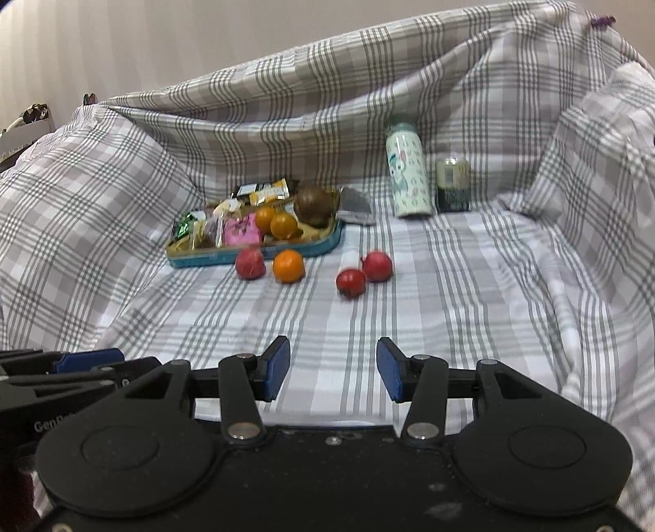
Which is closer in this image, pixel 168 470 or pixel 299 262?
pixel 168 470

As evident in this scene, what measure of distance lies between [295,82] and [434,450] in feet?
1.867

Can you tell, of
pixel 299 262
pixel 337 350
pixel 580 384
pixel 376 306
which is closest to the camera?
pixel 580 384

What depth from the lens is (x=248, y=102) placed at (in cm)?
51.8

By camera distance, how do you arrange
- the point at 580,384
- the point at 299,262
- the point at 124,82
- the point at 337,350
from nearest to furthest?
the point at 580,384
the point at 337,350
the point at 299,262
the point at 124,82

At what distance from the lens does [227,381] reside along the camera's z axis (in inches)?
3.04

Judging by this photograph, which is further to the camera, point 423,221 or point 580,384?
point 423,221

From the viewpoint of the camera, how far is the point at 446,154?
0.503 meters

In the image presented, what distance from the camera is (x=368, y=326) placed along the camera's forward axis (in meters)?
0.309

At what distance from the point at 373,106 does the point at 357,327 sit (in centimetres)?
36.8

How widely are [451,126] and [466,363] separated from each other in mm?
413

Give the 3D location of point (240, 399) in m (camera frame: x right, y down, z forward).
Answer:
(-0.023, 0.032, 0.068)

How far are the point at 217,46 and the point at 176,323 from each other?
0.520 meters

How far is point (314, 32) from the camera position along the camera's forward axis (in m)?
0.429

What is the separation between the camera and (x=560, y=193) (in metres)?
0.375

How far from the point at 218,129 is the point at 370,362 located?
49.3cm

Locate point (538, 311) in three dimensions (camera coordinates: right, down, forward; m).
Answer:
(0.220, 0.047, 0.278)

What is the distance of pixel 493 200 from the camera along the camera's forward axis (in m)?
0.499

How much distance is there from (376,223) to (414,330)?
0.774ft

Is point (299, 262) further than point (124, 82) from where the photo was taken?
No

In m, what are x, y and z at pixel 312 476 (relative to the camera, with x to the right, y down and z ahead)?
(-0.004, 0.037, 0.045)

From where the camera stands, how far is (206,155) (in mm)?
581

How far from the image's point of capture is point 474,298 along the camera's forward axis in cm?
31.5
